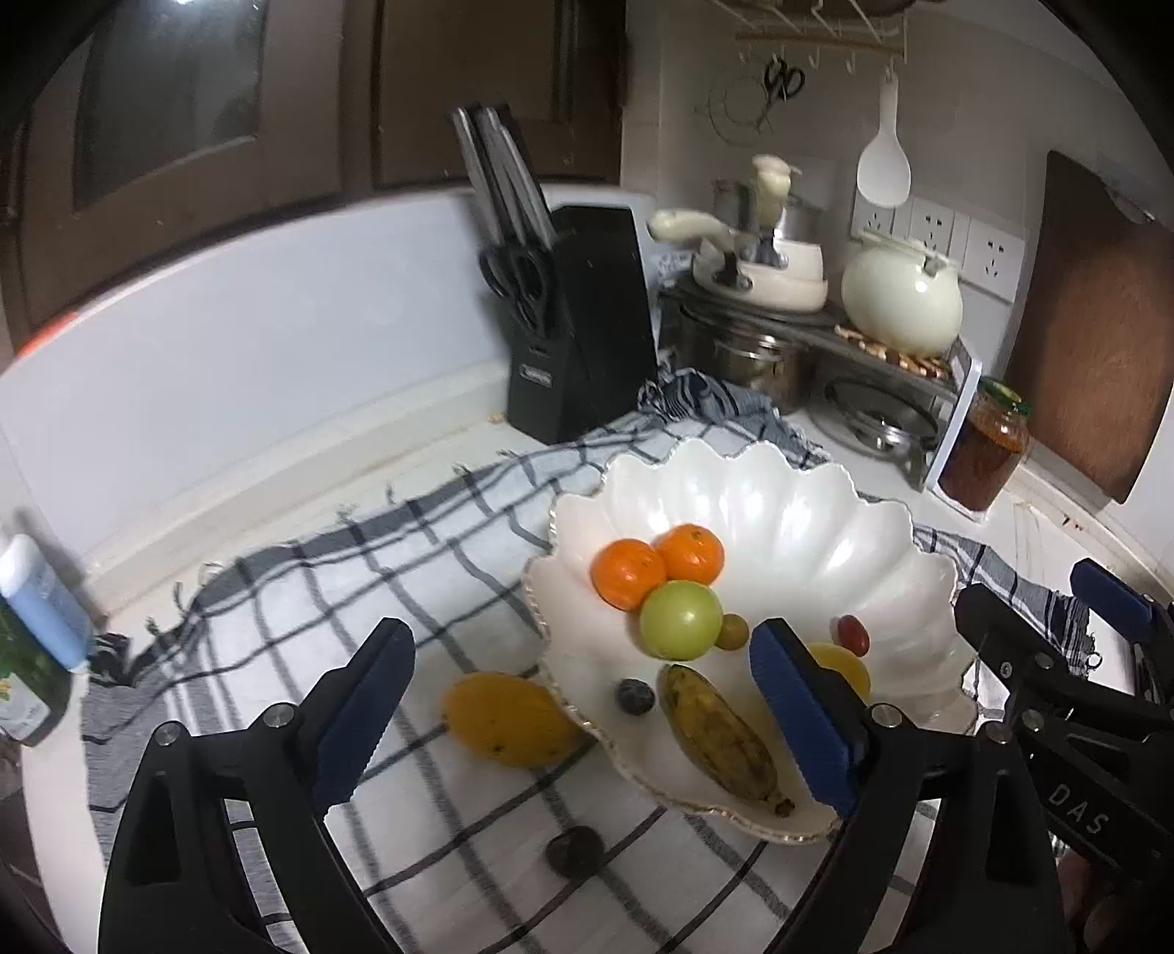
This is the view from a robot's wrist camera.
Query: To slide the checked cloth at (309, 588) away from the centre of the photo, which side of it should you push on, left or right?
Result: right
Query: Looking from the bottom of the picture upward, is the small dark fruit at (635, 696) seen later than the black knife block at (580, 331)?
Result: no
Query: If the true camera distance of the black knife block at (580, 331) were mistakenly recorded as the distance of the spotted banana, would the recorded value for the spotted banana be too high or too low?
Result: too high
